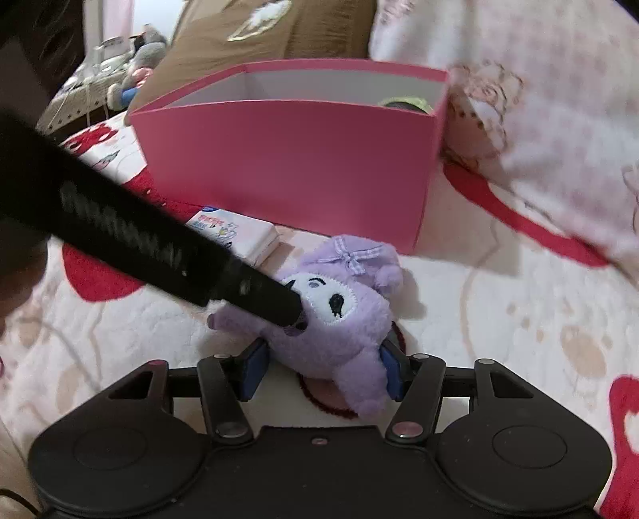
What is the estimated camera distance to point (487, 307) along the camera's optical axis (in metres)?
0.174

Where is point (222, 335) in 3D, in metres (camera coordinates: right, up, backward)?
(-0.060, -0.036, -0.174)

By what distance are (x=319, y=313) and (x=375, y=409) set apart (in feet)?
0.160

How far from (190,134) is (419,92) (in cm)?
25.2

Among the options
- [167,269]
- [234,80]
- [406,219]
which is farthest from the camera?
[234,80]

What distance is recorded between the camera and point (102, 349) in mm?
163

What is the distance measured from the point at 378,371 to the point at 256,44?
0.513 meters

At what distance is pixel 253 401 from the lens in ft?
0.470

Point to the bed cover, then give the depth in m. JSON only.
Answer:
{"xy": [499, 319], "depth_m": 0.166}

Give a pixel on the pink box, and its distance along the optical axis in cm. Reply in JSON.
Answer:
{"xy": [300, 160], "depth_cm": 19.3}

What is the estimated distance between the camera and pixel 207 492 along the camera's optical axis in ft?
0.128

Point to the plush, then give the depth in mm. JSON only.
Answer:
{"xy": [348, 319], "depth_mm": 127}

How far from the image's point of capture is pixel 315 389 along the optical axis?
14.7cm

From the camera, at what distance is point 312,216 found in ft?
0.745

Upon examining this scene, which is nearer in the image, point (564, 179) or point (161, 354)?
point (161, 354)

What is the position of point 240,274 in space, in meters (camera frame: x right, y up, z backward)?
(-0.023, 0.001, -0.086)

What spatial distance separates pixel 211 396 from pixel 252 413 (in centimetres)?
8.0

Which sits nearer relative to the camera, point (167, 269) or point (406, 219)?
point (167, 269)

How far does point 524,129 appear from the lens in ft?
0.745

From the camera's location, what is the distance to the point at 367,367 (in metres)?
0.119
